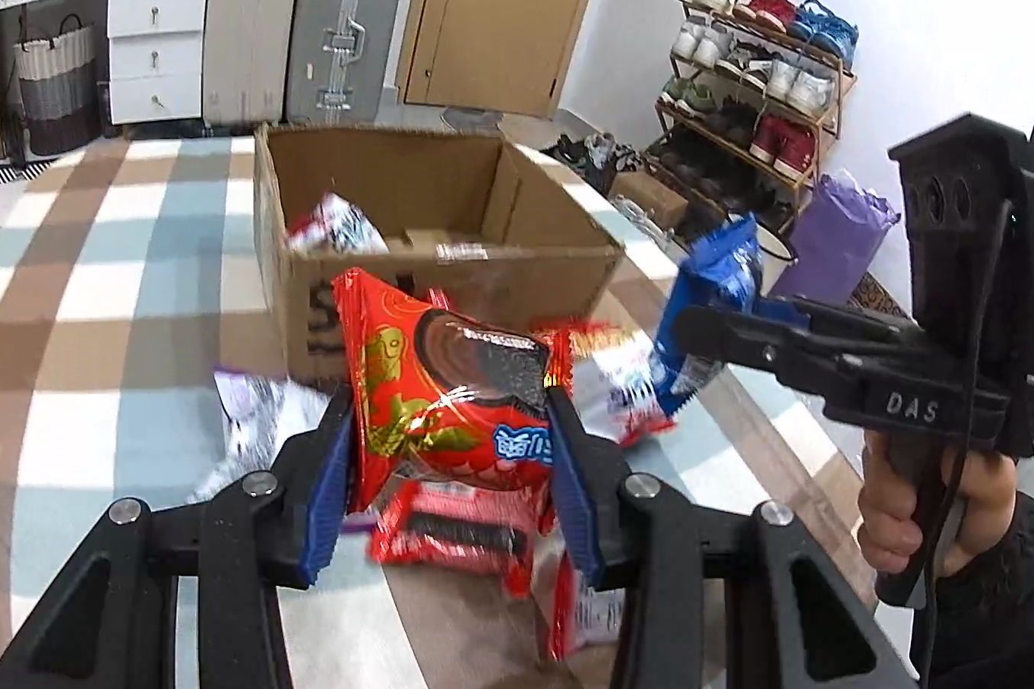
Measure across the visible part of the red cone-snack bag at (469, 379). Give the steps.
Physical span ≈ 4.9 cm
Edge pixels: (354, 389), (546, 373)
Span in the image = sqrt((546 - 354)^2 + (389 - 373)^2) = 193 px
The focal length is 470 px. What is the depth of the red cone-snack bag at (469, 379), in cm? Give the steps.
Depth = focal length * physical span / span in the image = 470 * 4.9 / 193 = 11.9 cm
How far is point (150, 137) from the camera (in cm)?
168.7
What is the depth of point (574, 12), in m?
2.49
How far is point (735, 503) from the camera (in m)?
0.29
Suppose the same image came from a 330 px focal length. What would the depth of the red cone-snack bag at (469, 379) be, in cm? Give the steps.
Depth = focal length * physical span / span in the image = 330 * 4.9 / 193 = 8.4 cm
